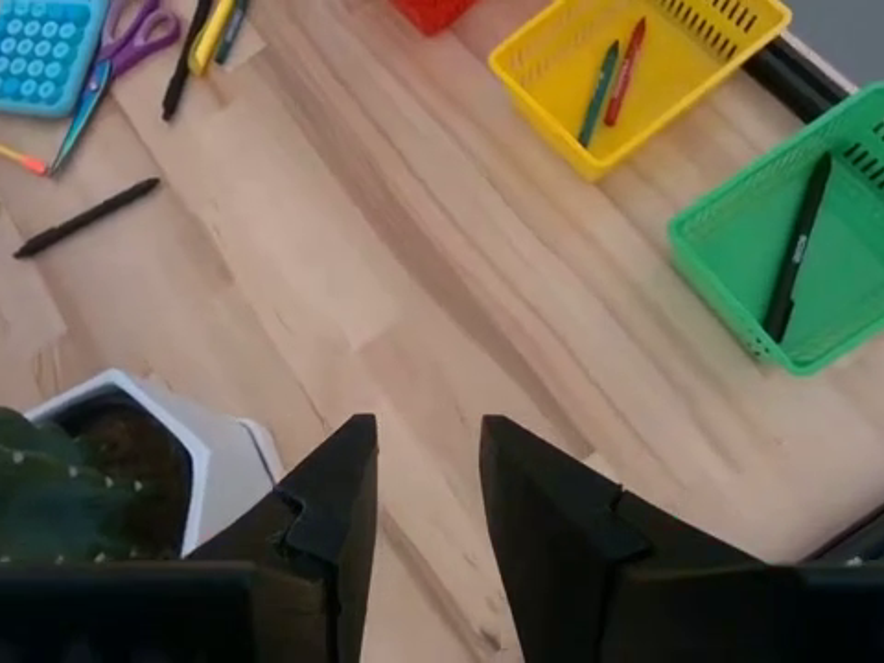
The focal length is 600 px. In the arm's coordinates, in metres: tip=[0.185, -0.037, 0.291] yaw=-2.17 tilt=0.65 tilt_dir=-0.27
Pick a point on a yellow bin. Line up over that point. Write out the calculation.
Yellow bin: pixel (704, 34)
Going straight down, the gripper lands at: (504, 474)
Gap right in the image ≈ 0.154 m
Gap up in the image ≈ 0.300 m
Image right, in the arm's axes = (cos(yaw), sin(yaw)) = (cos(-2.17), sin(-2.17)) = (-0.564, -0.826)
Image up, in the arm's axes = (-sin(yaw), cos(yaw)) = (0.826, -0.564)
Move = gap right · image right + gap up · image up = 0.154 · (-0.564, -0.826) + 0.300 · (0.826, -0.564) = (0.161, -0.296) m
Target = tip + move = (0.185, -0.037) + (0.161, -0.296) = (0.346, -0.333) m
Length of the move = √(0.161² + (-0.296)²) = 0.337 m
Already lined up (within 0.02 m)? 0.337 ≥ 0.02, so no
